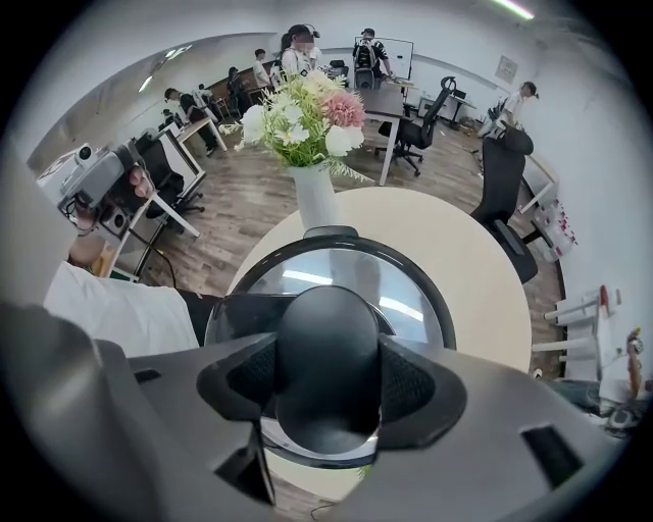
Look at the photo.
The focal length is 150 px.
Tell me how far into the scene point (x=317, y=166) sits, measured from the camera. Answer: 0.21 m.
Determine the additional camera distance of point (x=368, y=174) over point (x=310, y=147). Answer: 1.51 m.
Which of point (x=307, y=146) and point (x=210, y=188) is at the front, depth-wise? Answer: Point (x=307, y=146).
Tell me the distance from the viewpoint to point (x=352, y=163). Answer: 1.80 m.
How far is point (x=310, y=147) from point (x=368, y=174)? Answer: 1.82 m.
